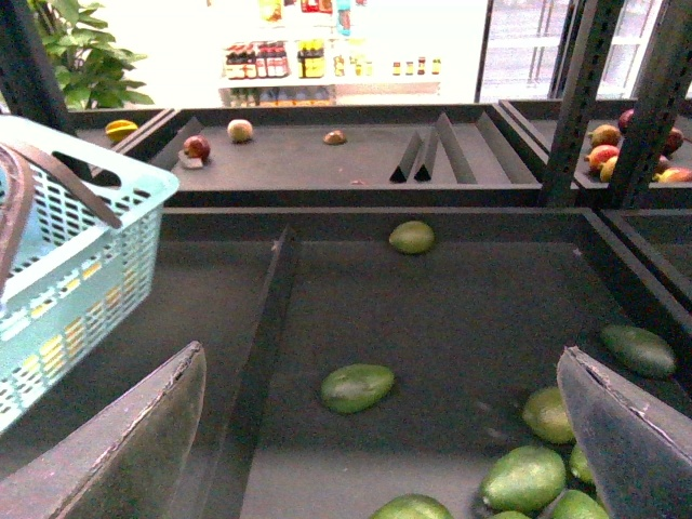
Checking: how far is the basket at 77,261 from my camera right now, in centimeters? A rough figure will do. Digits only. 42
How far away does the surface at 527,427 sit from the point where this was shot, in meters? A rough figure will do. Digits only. 0.54
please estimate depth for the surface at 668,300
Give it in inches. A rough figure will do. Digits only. 25
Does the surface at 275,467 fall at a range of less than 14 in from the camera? No.
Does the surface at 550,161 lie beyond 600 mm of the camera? Yes.
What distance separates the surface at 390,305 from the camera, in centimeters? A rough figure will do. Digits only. 75
